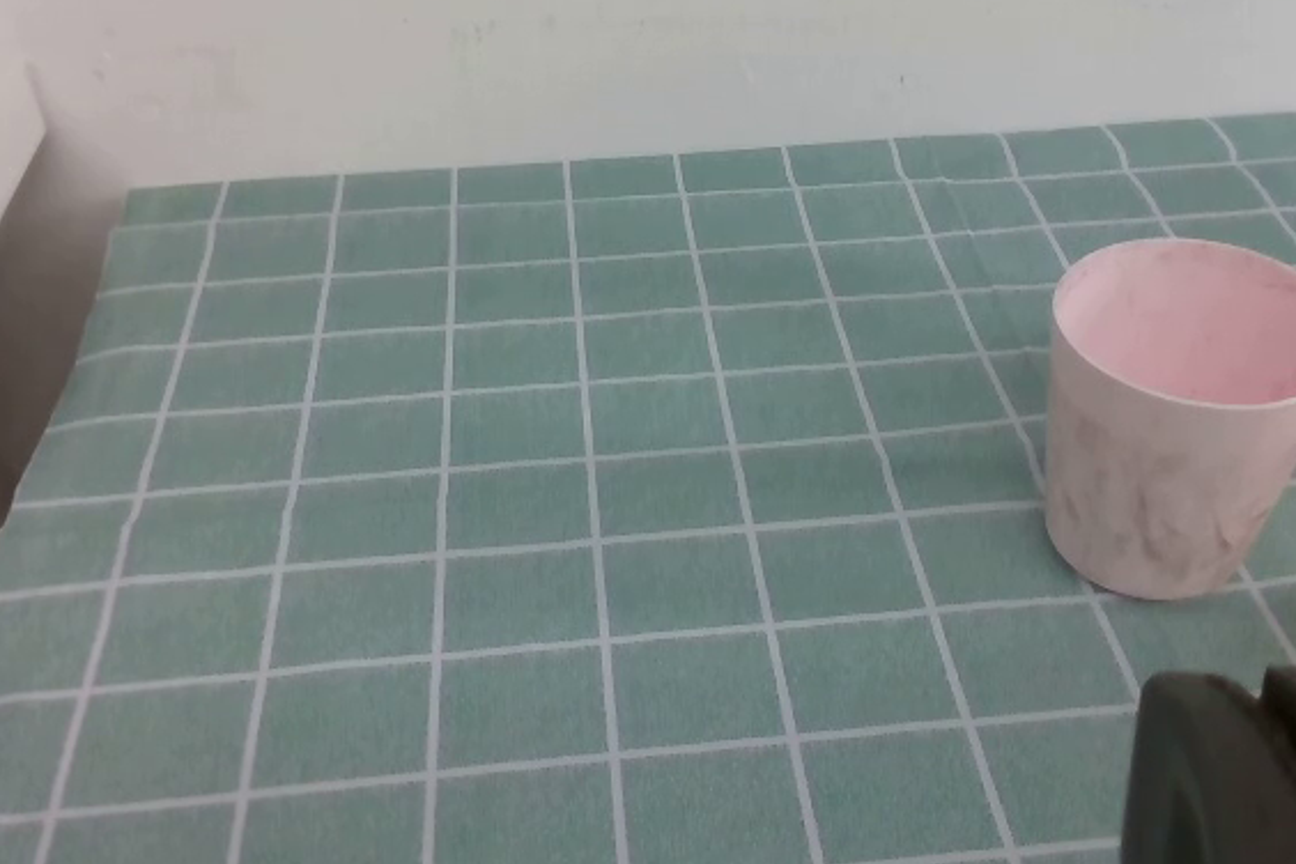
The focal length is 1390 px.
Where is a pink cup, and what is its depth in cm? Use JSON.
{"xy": [1191, 417], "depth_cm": 36.9}
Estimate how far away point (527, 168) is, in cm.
62.6
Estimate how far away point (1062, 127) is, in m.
0.656
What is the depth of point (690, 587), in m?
0.426
